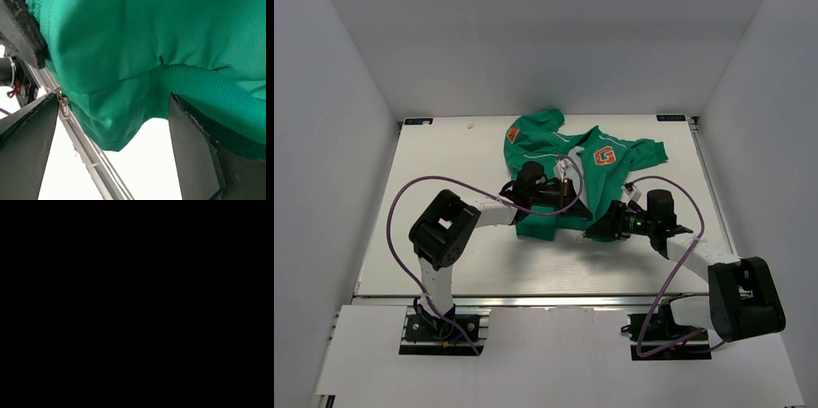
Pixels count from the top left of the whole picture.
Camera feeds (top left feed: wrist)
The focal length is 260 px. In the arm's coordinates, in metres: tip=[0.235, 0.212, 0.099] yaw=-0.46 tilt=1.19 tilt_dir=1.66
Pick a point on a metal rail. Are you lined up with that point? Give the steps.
Metal rail: pixel (104, 174)
Where the gripper would land if lowered straight down: (207, 93)
Error right in the image ≈ -0.147 m
Error up in the image ≈ -0.106 m
Image right, in the arm's axes = (cos(yaw), sin(yaw)) = (cos(-0.46), sin(-0.46)) = (0.896, -0.444)
Image up, in the arm's axes = (-sin(yaw), cos(yaw)) = (0.444, 0.896)
Move = error right · image right + error up · image up = -0.147 · (0.896, -0.444) + (-0.106) · (0.444, 0.896) = (-0.179, -0.030) m
Target = tip + move = (0.235, 0.212) + (-0.179, -0.030) = (0.056, 0.182) m
Length of the move = √((-0.179)² + (-0.030)²) = 0.181 m
Lined up (within 0.02 m)? 0.181 ≥ 0.02, so no
